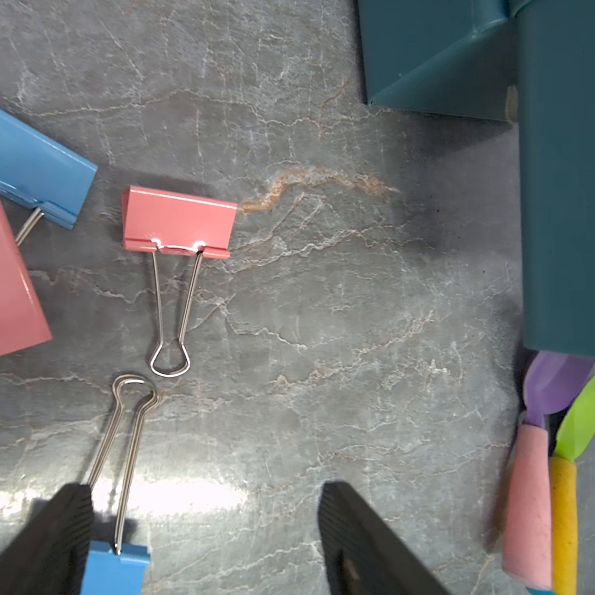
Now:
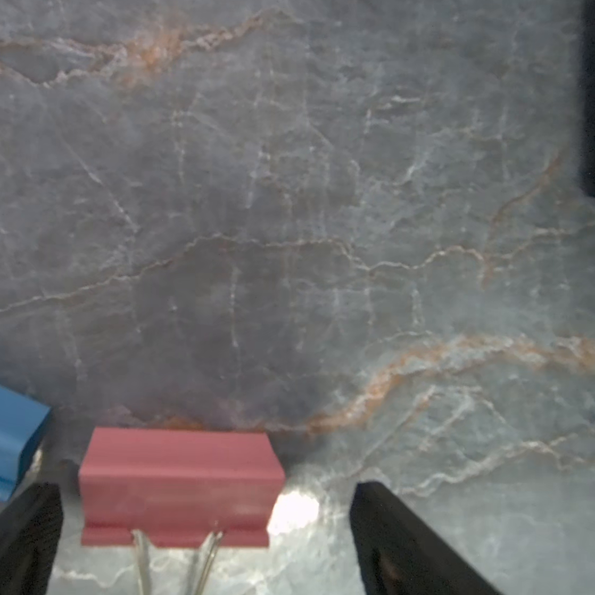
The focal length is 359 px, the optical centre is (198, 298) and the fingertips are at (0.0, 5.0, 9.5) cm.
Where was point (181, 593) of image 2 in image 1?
[176, 310]
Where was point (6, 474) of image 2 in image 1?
[71, 209]
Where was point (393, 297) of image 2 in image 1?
[279, 140]
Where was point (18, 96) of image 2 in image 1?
out of view
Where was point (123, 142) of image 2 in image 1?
[133, 27]
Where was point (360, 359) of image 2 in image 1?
[266, 172]
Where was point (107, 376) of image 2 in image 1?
[127, 164]
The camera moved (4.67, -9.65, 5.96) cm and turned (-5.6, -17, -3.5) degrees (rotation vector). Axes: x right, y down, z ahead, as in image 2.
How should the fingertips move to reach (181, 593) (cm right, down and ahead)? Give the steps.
Same point in image 1: (176, 310)
Lens distortion: small
Without the rotation = (176, 310) rotated by (5.6, 17, 3.5) degrees = (285, 276)
Parallax in y = 276 - 593 = -317 px
Pixels from centre = 276 - 298 = -22 px
Depth = (focal length × move down - pixels from centre × move ahead) / parallax = (359 × (-9.65) - (-22) × 5.96) / (-317) = (-3464.35 - (-131.12)) / (-317) = -3333.23 / (-317) = 10.5 cm
Right of the camera ≈ -0.5 cm
Down from the camera ≈ 8.1 cm
From the fingertips = (right, down, depth) - fingertips = (-0.5, 8.1, 10.5) - (0.0, 5.0, 9.5) = (-0.5, 3.1, 1.0) cm
Would closing now pinch that exact spot? no
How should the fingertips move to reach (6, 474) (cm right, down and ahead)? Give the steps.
Same point in image 1: (71, 209)
Lens distortion: small
Without the rotation = (71, 209) rotated by (5.6, 17, 3.5) degrees = (187, 172)
Parallax in y = 172 - 474 = -302 px
Pixels from centre = 172 - 298 = -126 px
Depth = (focal length × move down - pixels from centre × move ahead) / parallax = (359 × (-9.65) - (-126) × 5.96) / (-302) = (-3464.35 - (-750.96)) / (-302) = -2713.39 / (-302) = 9.0 cm
Right of the camera ≈ -4.8 cm
Down from the camera ≈ 4.1 cm
From the fingertips = (right, down, depth) - fingertips = (-4.8, 4.1, 9.0) - (0.0, 5.0, 9.5) = (-4.8, -0.9, -0.5) cm
Would closing now pinch that exact spot? maybe
